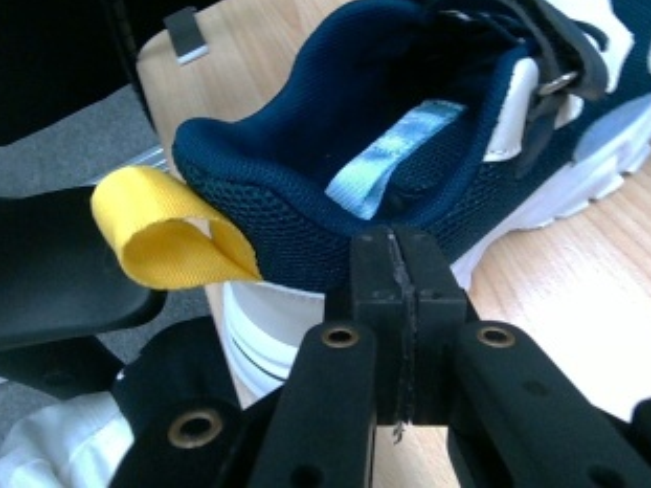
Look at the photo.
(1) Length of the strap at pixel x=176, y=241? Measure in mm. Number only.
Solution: 33
